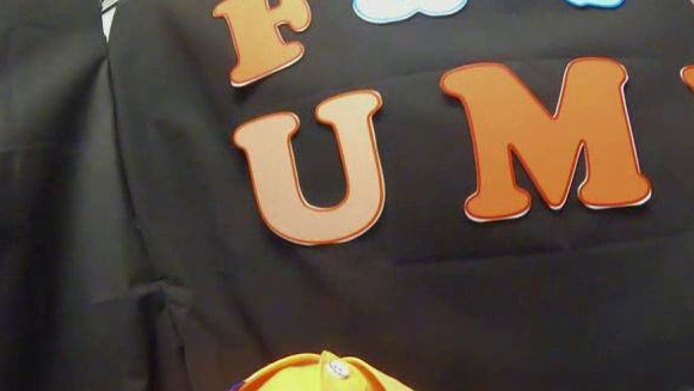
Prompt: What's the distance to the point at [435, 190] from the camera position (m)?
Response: 0.71 metres.

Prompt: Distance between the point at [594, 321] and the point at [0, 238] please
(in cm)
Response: 115 centimetres.

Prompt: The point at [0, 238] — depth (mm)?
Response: 521 millimetres.

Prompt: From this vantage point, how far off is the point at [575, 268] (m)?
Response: 0.62 metres.

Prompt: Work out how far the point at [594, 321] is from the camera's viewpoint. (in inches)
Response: 24 inches.

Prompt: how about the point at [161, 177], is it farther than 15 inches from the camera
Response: Yes.

